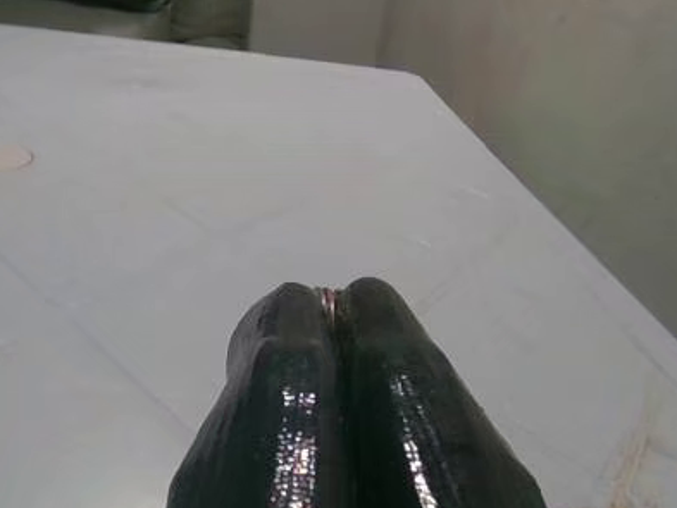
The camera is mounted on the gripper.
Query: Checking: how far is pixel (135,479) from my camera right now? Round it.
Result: Approx. 21 cm.
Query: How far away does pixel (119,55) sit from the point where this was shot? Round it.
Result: Approx. 80 cm.
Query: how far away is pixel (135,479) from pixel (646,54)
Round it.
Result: Approx. 78 cm.
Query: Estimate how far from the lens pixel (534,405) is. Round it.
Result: Approx. 28 cm.
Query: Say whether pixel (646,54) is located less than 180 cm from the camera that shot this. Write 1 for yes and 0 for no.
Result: 1
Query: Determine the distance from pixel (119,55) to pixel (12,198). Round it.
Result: Approx. 49 cm.
